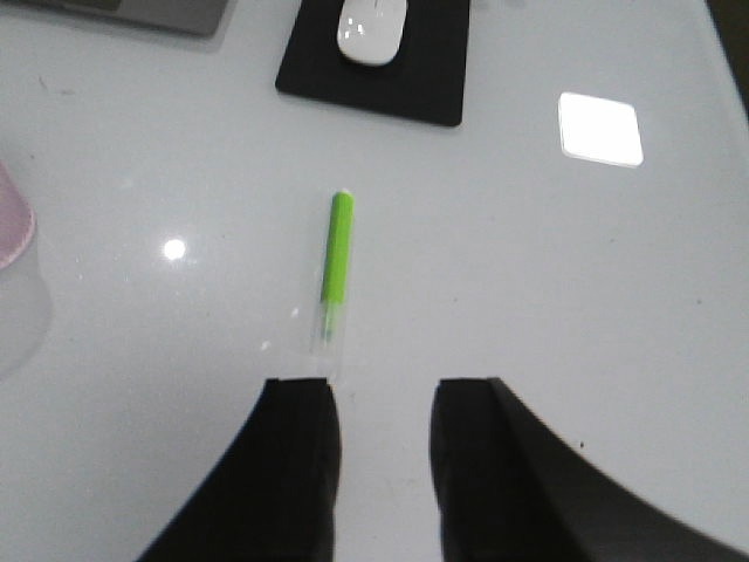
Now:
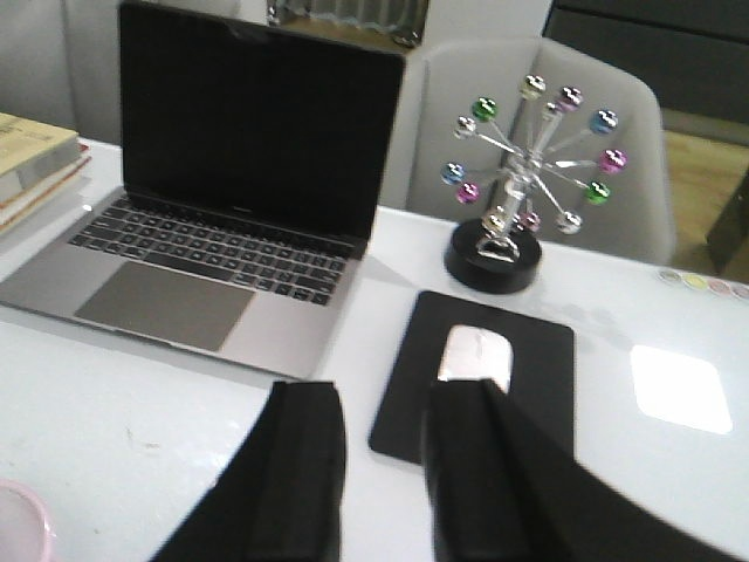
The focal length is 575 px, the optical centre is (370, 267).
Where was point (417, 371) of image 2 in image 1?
[319, 24]
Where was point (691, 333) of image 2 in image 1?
out of view
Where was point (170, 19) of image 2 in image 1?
out of view
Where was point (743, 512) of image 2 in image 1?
[600, 122]
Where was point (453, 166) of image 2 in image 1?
out of view
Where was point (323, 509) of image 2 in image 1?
on the gripper
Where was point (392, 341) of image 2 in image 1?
[293, 2]
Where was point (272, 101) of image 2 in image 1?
out of view
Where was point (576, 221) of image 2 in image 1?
out of view
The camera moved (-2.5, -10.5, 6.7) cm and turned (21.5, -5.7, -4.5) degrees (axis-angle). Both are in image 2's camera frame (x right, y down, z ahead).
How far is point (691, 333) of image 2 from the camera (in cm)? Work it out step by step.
Match in image 1: out of view, so can't triangulate
Depth ≈ 60.4 cm
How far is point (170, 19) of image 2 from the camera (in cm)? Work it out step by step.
Match in image 1: out of view, so can't triangulate
Depth ≈ 57.3 cm
